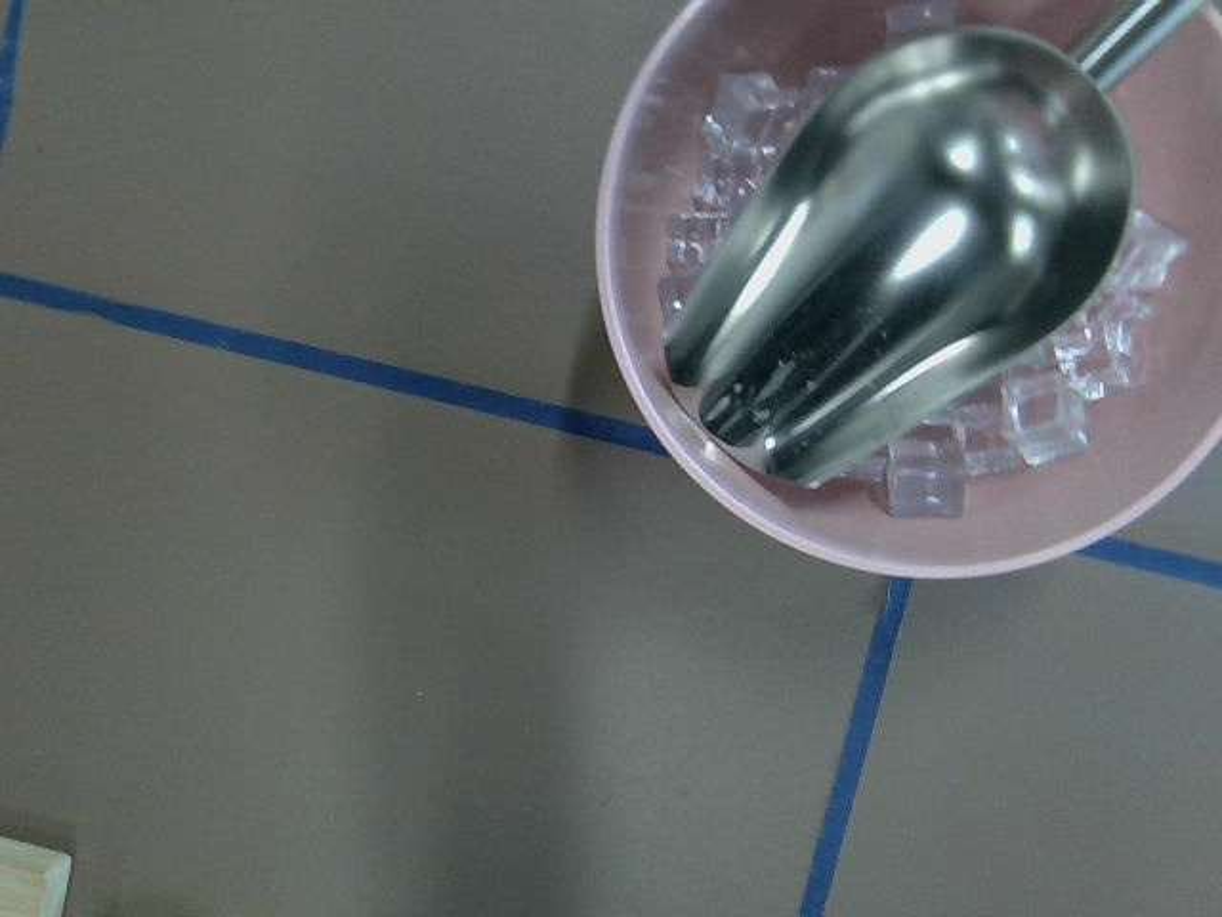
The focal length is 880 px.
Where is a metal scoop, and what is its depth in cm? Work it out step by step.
Location: (940, 218)
Endpoints: (822, 105), (1072, 313)
Span in the image = √((1072 - 822)² + (313 - 105)²) = 325 px
Real span ≈ 9.5 cm
Distance = focal length · real span / span in the image = 880 · 9.5 / 325 = 25.7 cm
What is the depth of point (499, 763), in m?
0.366
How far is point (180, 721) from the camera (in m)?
0.369
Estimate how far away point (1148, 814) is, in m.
0.359
